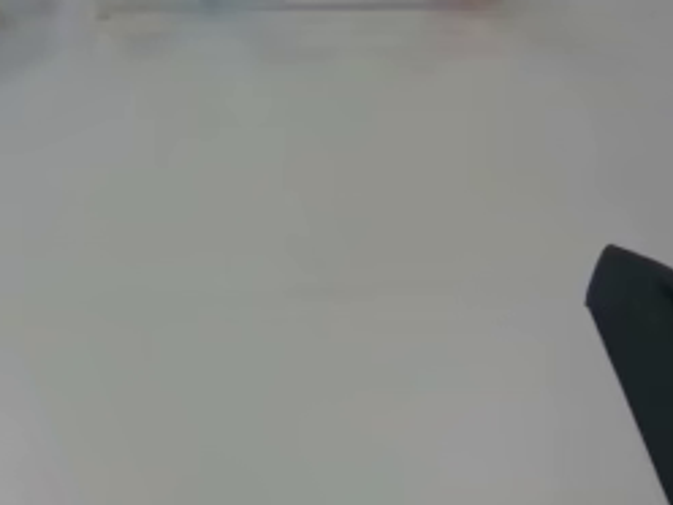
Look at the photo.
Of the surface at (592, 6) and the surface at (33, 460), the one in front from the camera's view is the surface at (33, 460).
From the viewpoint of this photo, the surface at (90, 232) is 0.344 m away.
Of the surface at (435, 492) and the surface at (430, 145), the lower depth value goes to the surface at (435, 492).
